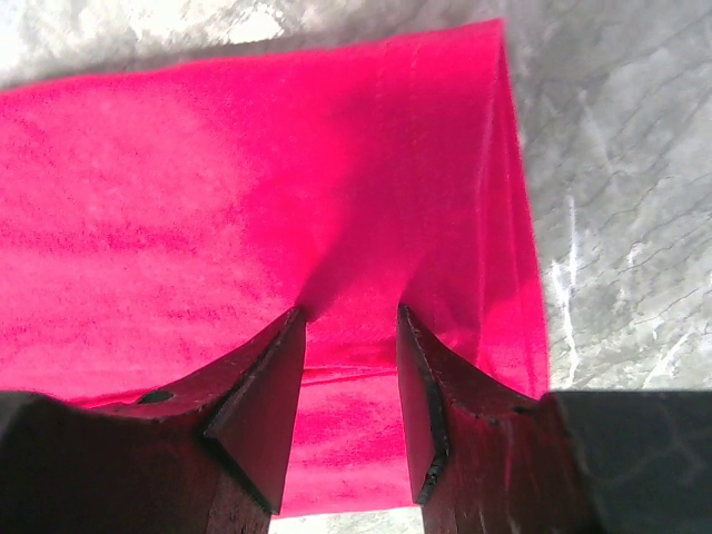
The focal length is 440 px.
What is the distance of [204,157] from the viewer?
0.384 ft

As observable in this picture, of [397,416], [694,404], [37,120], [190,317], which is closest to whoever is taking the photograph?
[694,404]

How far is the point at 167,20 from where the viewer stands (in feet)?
0.339

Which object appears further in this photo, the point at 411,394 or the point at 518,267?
the point at 518,267

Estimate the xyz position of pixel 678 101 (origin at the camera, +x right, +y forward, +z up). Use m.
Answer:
(0.076, 0.105, 0.040)

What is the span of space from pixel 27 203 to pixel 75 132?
36 millimetres

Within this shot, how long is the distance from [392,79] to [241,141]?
0.043m

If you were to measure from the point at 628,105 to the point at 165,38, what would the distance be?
115 millimetres

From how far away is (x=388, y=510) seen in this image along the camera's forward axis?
23.5 cm

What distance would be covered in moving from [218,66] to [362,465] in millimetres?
172

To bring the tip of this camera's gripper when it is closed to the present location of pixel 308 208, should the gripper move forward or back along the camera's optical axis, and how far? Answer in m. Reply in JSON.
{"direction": "back", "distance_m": 0.023}

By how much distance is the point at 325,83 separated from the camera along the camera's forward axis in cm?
9.7

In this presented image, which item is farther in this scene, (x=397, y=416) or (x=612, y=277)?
(x=397, y=416)

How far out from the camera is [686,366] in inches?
6.15

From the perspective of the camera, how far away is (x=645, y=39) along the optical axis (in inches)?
3.85

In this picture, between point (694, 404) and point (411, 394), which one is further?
point (411, 394)

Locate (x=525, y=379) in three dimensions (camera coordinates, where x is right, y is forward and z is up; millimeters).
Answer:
(60, 162, -43)

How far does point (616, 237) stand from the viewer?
12.8 cm

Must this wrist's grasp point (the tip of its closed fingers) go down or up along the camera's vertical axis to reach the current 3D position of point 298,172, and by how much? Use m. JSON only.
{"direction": "up", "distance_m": 0.043}

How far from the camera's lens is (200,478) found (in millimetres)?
60

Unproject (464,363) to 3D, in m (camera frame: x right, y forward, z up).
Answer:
(0.022, 0.096, -0.022)

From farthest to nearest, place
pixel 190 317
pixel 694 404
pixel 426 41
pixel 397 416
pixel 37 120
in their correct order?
1. pixel 397 416
2. pixel 190 317
3. pixel 37 120
4. pixel 426 41
5. pixel 694 404

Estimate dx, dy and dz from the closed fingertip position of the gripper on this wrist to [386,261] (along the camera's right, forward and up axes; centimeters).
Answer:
(1.2, -1.3, 1.9)

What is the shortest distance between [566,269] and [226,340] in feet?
0.400

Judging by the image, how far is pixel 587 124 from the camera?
0.360ft

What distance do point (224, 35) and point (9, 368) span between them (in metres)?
0.172

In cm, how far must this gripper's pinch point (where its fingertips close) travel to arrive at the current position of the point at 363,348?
1.7
